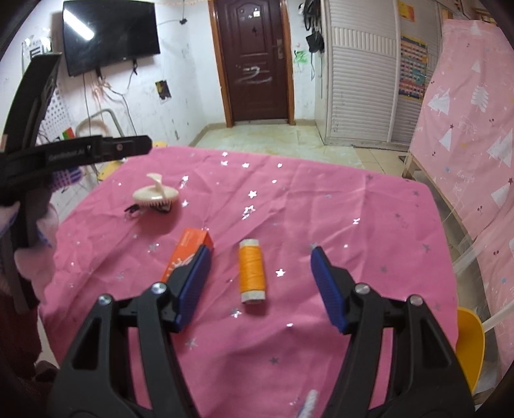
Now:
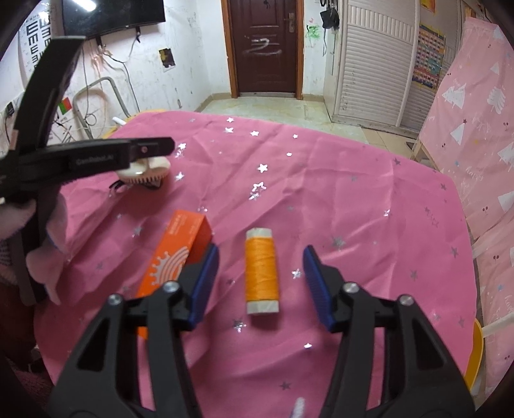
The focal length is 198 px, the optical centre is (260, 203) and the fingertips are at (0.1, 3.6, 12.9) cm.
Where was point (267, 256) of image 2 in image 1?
[255, 258]
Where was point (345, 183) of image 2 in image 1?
[321, 200]
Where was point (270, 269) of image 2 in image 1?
[257, 267]
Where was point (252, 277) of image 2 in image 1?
[244, 274]
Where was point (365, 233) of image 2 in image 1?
[337, 238]
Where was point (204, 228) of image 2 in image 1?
[207, 240]
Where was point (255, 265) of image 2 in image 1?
[246, 265]
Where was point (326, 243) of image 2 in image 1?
[304, 248]
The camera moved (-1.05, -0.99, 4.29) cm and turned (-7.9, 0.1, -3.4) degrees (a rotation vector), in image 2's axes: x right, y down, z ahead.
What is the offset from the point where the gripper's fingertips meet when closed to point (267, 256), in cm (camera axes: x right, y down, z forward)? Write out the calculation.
Same point in image 1: (255, 258)
Lens distortion: small
With the camera's turn undone = (255, 258) rotated by (7.9, -0.1, 3.4) degrees = (252, 229)
Shift in y = 229 − 256 = -27 px
Pixels from centre = 229 − 203 = 26 px
Depth = (focal length × move down − pixels from centre × move ahead) ÷ shift = (198 × (-0.99) − 26 × 4.29) ÷ (-27) = (-196.02 − 111.54) ÷ (-27) = -307.56 ÷ (-27) = 11.4 cm
Right of the camera = (x − centre x) × depth ÷ focal length = (267 − 260) × 11.4 ÷ 198 = 0.4 cm
Down from the camera = (y − centre y) × depth ÷ focal length = (256 − 203) × 11.4 ÷ 198 = 3.1 cm
Offset = (right, down, depth) − fingertips = (0.4, 3.1, 11.4) − (0.1, 3.6, 12.9) = (0.3, -0.5, -1.5) cm
Between the fingers? yes
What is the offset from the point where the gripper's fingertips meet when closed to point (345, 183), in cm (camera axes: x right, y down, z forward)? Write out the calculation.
Same point in image 1: (321, 200)
Lens distortion: too large to triangulate
Depth by eye ≈ 17.6 cm
Right of the camera ≈ 8.0 cm
Down from the camera ≈ -1.9 cm
Offset = (right, down, depth) − fingertips = (8.0, -1.9, 17.6) − (0.1, 3.6, 12.9) = (7.9, -5.5, 4.7) cm
Between the fingers? no
